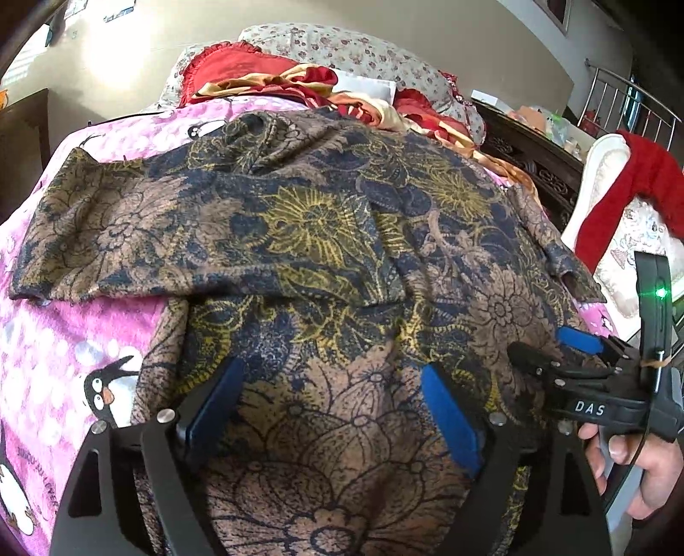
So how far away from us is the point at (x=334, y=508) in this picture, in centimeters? About 7.6 centimeters from the camera.
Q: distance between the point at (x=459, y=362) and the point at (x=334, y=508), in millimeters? Close to 102 millimeters.
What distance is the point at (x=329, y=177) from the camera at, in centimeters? The camera is 21.9 centimeters from the point at (x=329, y=177).
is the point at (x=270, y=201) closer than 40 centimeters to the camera yes
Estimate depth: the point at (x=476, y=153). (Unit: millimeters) The camera is 517 millimeters from the point at (x=476, y=153).
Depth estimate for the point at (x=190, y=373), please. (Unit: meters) I'd say 0.101 meters.
